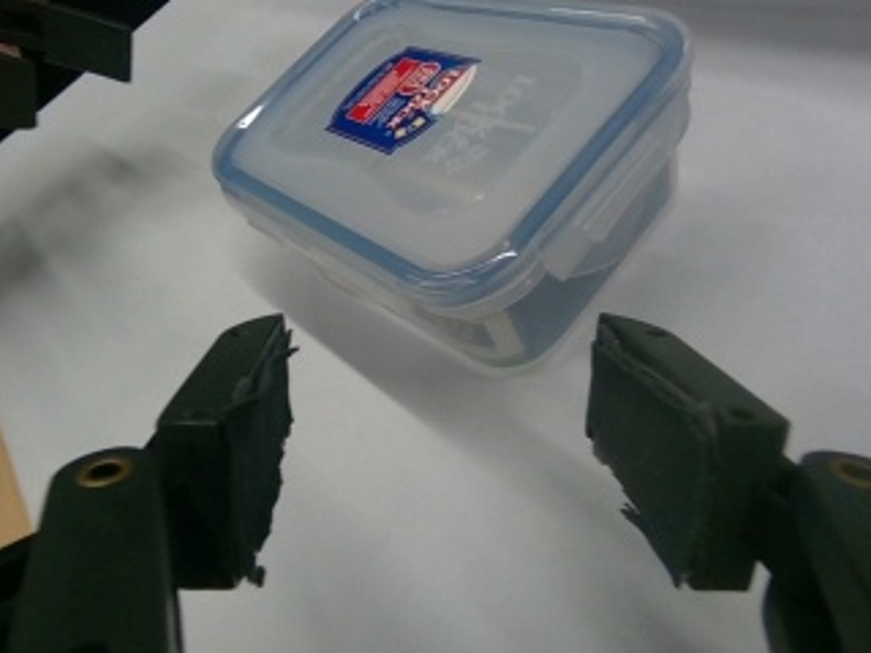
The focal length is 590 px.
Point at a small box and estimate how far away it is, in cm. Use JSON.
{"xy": [450, 156], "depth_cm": 14.0}
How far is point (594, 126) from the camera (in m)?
0.127
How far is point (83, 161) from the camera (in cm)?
35.5
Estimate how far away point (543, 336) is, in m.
0.157
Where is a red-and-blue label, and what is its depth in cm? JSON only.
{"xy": [409, 91], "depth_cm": 16.2}
